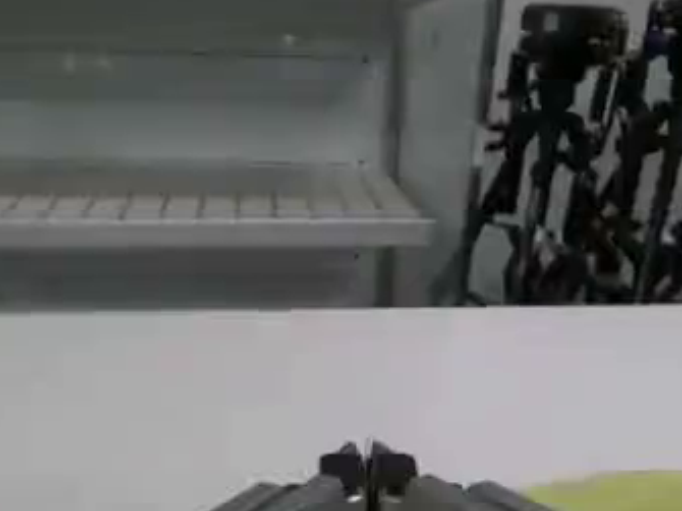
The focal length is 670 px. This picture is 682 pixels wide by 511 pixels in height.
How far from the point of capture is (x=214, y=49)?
127.0cm

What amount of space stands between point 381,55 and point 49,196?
26.11 inches

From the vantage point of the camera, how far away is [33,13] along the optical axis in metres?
1.19

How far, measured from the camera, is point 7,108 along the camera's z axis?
1231 millimetres

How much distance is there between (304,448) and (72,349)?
20.7 cm

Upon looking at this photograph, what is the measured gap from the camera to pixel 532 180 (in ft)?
3.92

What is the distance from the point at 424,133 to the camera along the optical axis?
3.675 ft

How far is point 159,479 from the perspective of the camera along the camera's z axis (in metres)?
0.36

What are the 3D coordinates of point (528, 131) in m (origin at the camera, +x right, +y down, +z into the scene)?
(0.337, -0.221, 1.234)

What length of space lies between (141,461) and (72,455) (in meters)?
0.04

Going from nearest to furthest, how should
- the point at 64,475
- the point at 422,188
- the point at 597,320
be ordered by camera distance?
the point at 64,475
the point at 597,320
the point at 422,188

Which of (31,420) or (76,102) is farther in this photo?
(76,102)

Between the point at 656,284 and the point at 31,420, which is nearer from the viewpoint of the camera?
the point at 31,420

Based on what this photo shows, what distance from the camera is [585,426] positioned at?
430mm

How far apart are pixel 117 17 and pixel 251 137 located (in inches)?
12.54

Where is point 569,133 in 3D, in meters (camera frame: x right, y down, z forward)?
(0.378, -0.201, 1.137)

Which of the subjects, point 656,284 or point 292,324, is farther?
point 656,284

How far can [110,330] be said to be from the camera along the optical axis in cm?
52.0

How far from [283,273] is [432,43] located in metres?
0.54

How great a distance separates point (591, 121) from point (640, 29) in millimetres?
684

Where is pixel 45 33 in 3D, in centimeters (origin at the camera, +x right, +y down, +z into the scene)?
(-52.6, -39.3, 120.7)

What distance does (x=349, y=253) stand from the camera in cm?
138.5

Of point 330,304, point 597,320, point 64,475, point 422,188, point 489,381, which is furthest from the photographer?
point 330,304
